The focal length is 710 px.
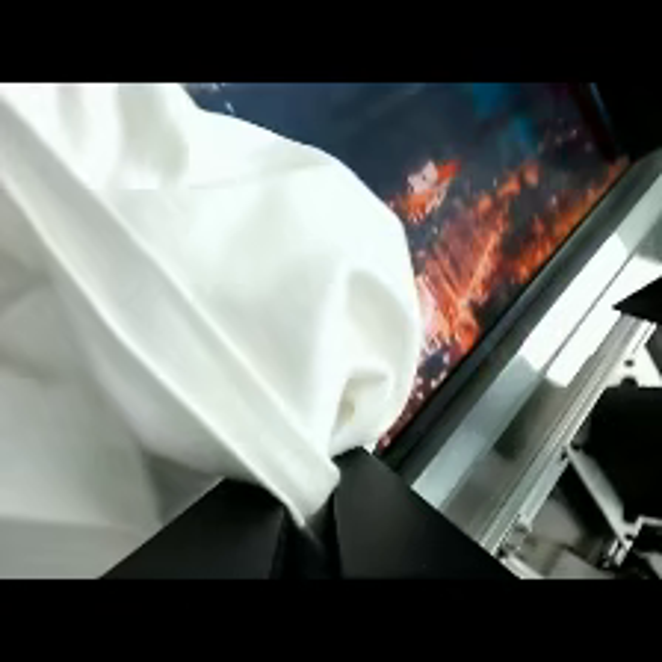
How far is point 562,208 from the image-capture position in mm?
722

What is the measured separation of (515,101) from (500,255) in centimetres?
15.3

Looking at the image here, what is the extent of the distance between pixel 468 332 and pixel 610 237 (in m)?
0.25

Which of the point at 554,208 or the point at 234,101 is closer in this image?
the point at 234,101

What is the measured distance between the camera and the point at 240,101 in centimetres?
50.2

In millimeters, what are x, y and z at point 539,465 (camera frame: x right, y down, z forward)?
(213, 114, 654)

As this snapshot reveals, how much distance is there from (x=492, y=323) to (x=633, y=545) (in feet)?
0.95

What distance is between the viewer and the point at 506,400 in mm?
649

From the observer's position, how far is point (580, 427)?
2.247 feet

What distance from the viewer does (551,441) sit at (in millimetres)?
669

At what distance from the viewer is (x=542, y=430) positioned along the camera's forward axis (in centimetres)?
67.5

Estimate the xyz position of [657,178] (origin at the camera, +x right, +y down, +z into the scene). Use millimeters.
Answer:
(409, -192, 831)

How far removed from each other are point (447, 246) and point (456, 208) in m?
0.04

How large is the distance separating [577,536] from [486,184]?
13.86 inches

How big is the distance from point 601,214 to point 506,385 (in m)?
0.25

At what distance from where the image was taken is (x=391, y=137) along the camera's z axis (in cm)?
58.6

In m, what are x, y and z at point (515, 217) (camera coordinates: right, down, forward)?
(0.197, -0.119, 0.676)

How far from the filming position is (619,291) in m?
0.77

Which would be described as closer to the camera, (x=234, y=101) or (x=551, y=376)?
(x=234, y=101)

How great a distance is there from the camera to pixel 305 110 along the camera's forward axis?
1.755 feet
